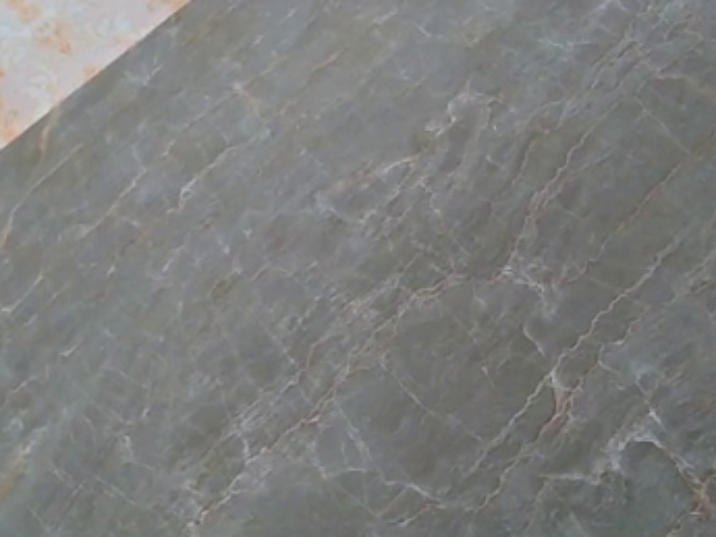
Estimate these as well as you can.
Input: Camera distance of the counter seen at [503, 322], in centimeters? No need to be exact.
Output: 27 cm
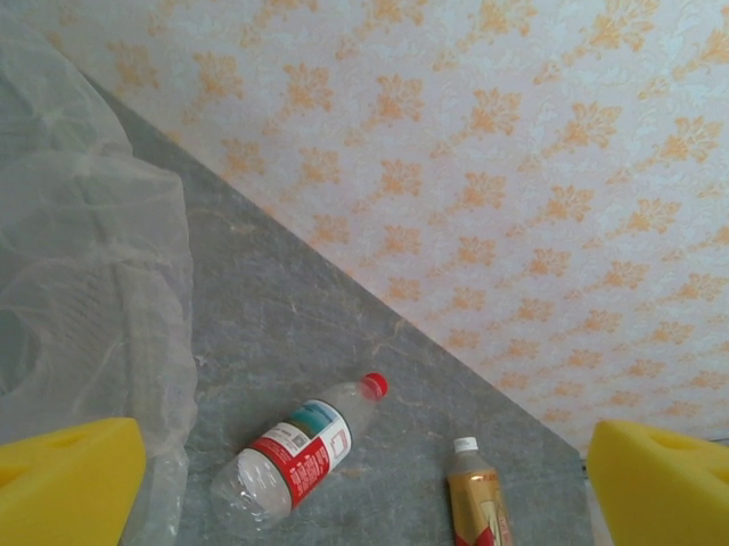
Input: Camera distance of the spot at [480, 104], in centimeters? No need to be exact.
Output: 44 cm
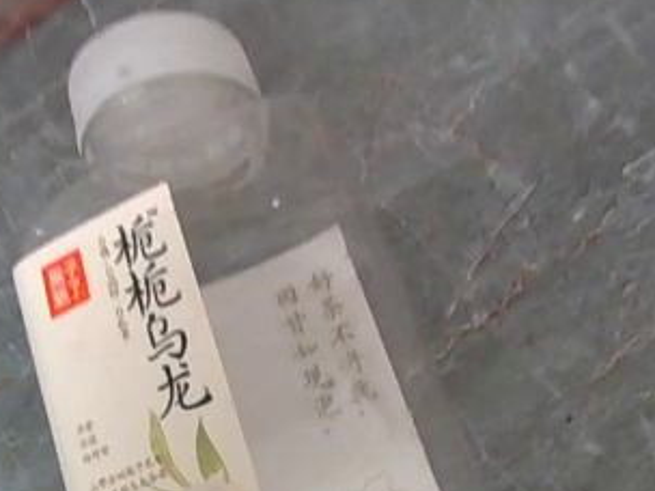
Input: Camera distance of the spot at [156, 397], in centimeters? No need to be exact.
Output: 14 cm
